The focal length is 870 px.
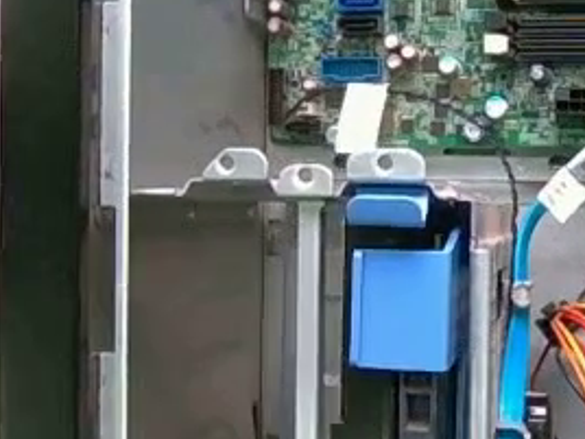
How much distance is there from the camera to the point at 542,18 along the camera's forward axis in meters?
0.306

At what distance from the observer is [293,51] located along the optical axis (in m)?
0.340

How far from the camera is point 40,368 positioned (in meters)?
0.195

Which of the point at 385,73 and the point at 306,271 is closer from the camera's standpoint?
the point at 306,271

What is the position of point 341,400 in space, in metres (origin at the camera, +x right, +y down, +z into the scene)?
(0.011, 0.041, 0.195)

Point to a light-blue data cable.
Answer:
(518,389)

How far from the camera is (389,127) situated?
0.326m

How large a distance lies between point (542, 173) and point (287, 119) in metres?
0.100

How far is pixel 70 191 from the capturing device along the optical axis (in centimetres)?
19.3

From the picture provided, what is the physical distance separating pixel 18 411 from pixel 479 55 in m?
0.204

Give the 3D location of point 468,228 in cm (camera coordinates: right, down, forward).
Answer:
(4.0, 0.2, 19.4)

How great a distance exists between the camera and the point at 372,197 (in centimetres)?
18.4

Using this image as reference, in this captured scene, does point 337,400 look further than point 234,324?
No

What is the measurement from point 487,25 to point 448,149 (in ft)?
0.168

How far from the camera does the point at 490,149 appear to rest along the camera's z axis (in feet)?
1.058

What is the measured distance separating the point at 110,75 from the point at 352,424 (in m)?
0.094

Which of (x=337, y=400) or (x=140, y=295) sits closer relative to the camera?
(x=337, y=400)

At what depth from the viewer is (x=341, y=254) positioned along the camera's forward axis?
20.2cm
